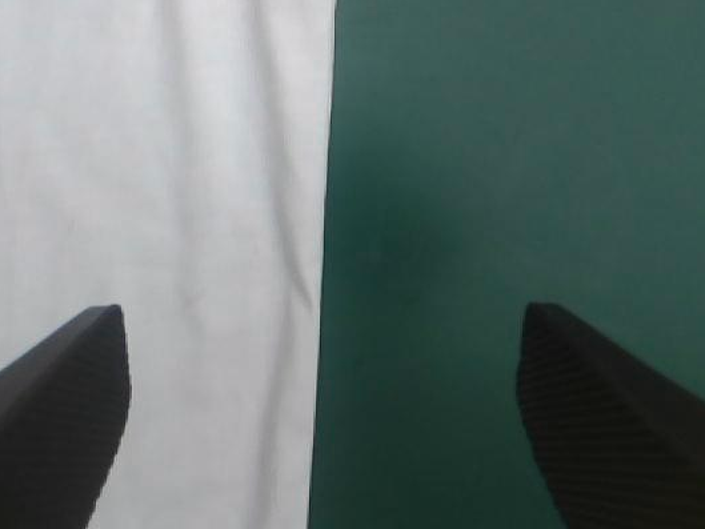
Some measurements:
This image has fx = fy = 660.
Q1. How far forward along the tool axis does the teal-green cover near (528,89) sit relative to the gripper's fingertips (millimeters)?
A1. Approx. 141 millimeters.

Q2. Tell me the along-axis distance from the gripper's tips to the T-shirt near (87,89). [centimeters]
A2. The T-shirt near (87,89) is 14.5 centimeters ahead.

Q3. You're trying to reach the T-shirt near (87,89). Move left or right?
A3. Confirmed: left.

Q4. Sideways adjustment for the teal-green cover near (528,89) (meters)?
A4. 0.079 meters to the right to line up with the teal-green cover near (528,89).

